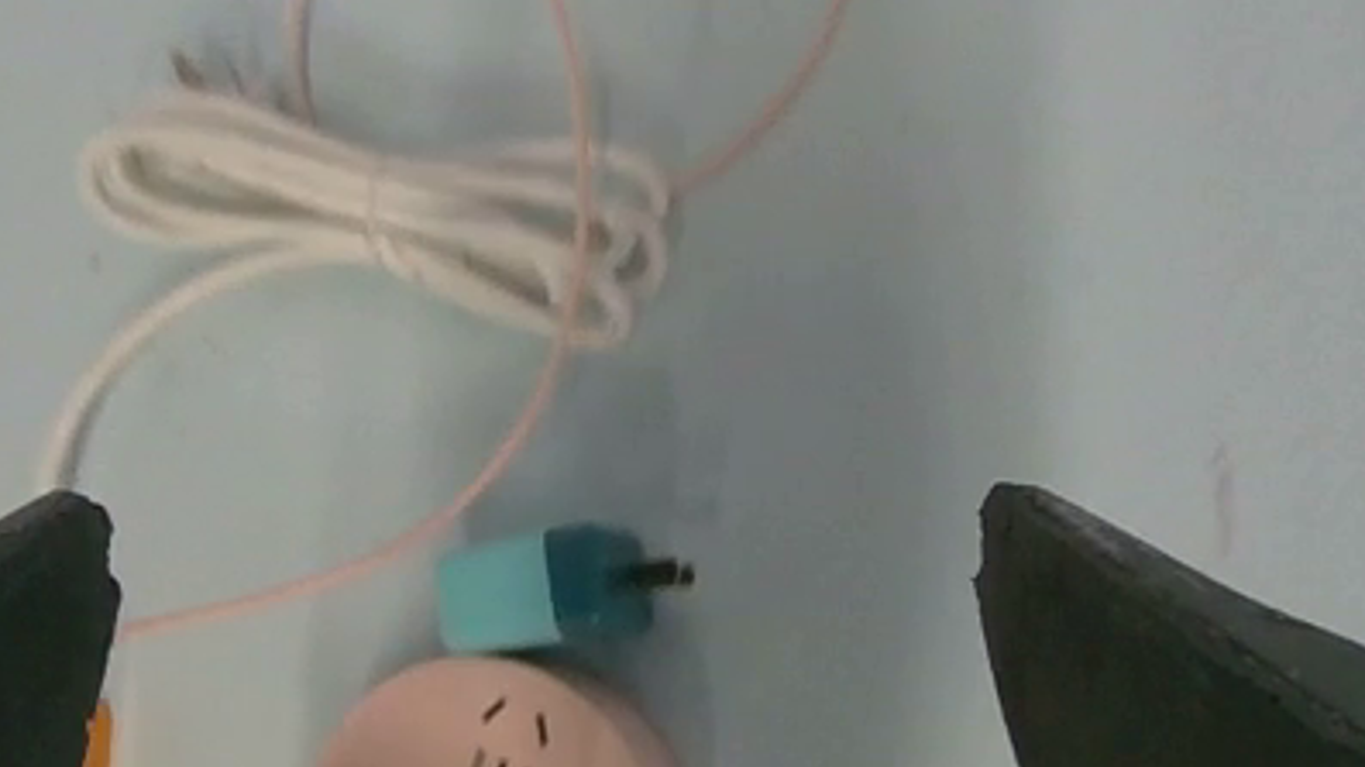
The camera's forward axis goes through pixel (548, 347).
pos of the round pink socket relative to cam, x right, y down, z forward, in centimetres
(0.4, 10.2, 36.3)

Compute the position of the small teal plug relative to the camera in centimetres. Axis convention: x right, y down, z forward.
(-0.2, 5.9, 36.0)

